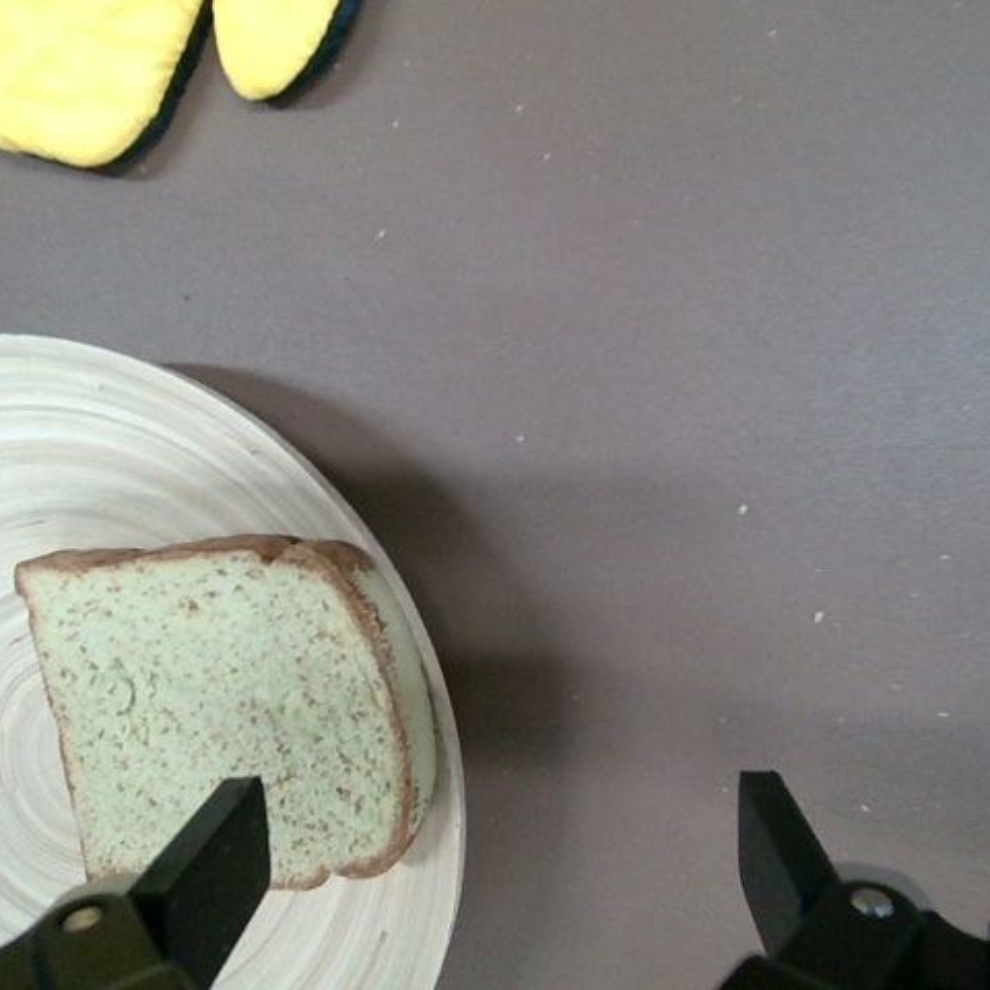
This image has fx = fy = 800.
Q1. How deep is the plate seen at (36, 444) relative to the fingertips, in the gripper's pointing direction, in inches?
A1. 4.5 inches

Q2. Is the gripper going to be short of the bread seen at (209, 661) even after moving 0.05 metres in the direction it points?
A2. Yep

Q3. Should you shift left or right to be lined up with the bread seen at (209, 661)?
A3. Left

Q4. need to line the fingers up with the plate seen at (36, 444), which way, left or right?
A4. Left

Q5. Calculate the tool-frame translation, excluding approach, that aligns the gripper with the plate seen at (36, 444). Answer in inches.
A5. Left 6.5 inches and up 2.6 inches

